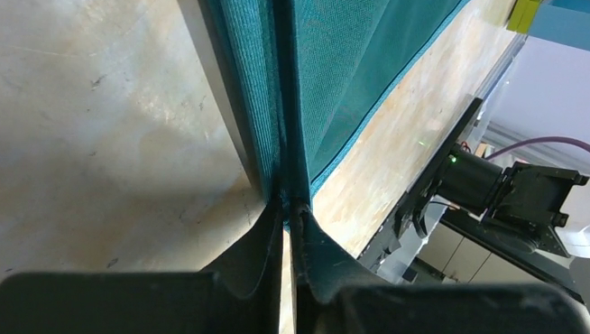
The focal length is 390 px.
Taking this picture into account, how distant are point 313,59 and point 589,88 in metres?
0.685

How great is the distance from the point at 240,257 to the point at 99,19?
0.056m

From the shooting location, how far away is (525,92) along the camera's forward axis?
27.41 inches

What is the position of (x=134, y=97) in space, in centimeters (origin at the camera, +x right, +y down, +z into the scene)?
(-3.3, -1.4, 7.8)

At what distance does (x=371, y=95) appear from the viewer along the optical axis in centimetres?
17.8

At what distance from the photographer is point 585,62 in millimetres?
595

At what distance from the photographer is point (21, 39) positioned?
5.6 centimetres

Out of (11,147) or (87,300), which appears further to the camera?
(11,147)

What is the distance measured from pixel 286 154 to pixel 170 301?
98 millimetres

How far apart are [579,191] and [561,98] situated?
1.215 feet

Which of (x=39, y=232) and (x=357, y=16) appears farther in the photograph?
(x=357, y=16)

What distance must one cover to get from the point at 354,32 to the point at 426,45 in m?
0.092

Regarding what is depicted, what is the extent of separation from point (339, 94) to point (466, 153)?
14.07 inches

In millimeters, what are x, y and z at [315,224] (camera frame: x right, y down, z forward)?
(6, 17, 115)

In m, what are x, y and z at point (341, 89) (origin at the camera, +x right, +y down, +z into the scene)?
(0.018, -0.029, 0.148)

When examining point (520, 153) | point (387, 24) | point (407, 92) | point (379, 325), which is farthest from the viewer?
point (520, 153)

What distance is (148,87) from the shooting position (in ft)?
0.260

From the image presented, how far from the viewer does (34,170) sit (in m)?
0.068

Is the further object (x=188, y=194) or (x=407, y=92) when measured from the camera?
(x=407, y=92)

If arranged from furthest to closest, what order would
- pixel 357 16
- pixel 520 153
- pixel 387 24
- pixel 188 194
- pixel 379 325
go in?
pixel 520 153 > pixel 387 24 > pixel 357 16 > pixel 188 194 > pixel 379 325

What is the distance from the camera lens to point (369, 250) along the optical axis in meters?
0.398

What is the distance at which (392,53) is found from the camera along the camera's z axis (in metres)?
0.179

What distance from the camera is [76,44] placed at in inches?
2.48
